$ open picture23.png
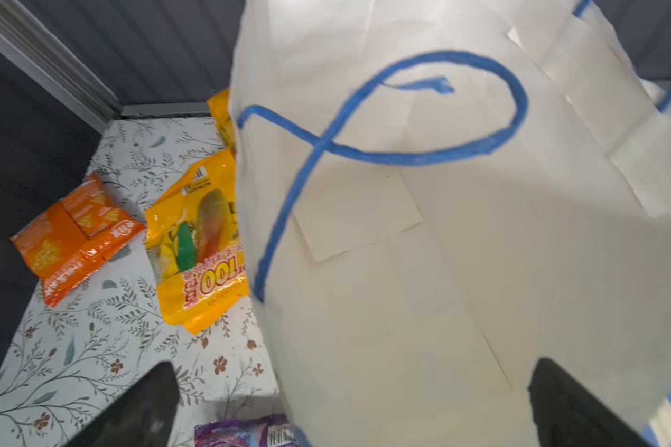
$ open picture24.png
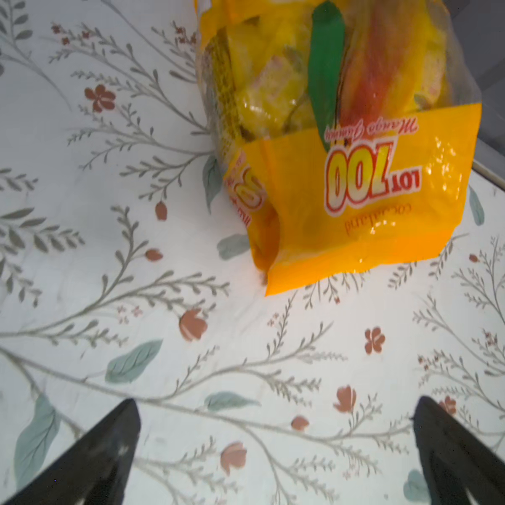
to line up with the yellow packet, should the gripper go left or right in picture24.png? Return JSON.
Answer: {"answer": "right"}
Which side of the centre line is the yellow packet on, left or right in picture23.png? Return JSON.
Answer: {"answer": "left"}
